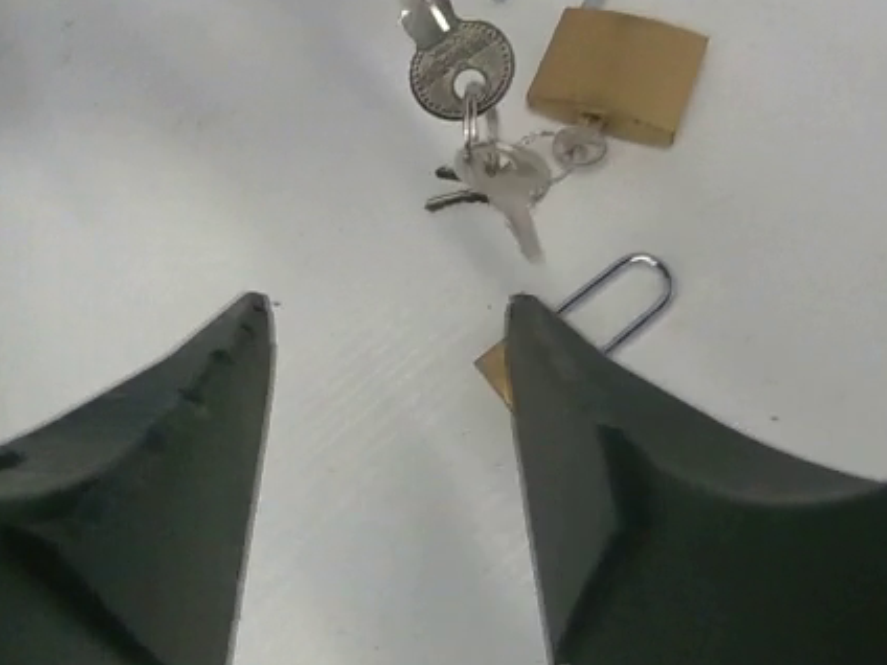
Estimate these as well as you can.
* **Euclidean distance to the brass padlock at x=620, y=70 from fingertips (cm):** 19
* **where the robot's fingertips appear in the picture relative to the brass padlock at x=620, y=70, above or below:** below
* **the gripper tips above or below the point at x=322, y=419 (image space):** above
